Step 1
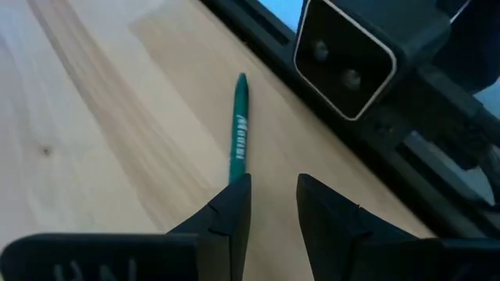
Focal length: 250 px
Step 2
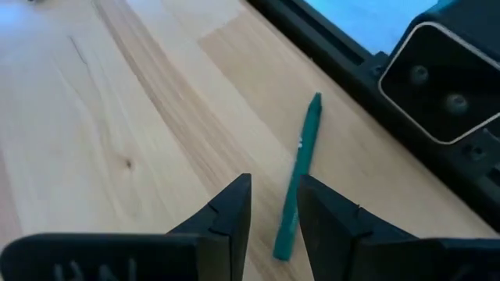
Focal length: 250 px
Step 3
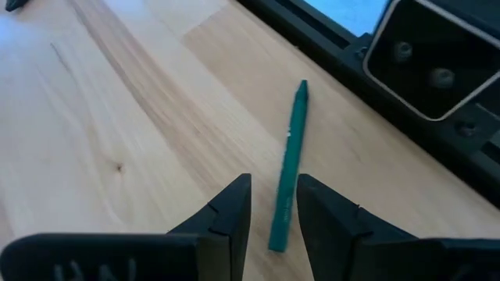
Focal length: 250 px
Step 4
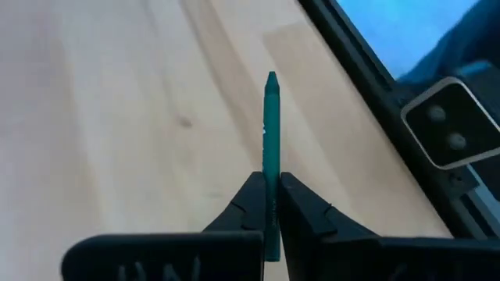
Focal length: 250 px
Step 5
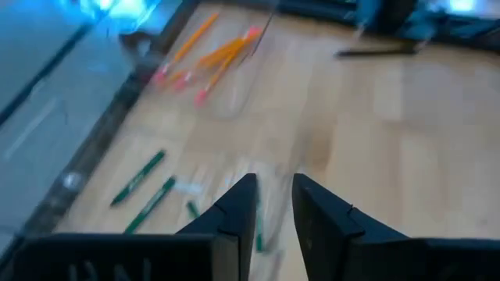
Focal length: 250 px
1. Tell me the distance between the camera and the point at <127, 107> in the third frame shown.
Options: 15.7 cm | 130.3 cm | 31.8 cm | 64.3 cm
15.7 cm
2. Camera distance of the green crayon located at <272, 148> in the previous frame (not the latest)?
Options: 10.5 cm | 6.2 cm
10.5 cm
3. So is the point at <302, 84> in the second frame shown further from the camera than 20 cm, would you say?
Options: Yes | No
No
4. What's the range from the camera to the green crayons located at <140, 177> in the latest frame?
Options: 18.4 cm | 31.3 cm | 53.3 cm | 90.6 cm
31.3 cm
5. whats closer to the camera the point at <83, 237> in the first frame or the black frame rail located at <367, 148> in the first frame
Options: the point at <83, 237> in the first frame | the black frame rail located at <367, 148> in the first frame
the point at <83, 237> in the first frame
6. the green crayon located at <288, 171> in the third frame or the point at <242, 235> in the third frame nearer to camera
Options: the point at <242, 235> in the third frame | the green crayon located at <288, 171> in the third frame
the point at <242, 235> in the third frame
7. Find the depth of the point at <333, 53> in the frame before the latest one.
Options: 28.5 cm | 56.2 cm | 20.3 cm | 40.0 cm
20.3 cm
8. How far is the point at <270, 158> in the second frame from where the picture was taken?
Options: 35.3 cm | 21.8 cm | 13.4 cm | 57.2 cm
13.4 cm
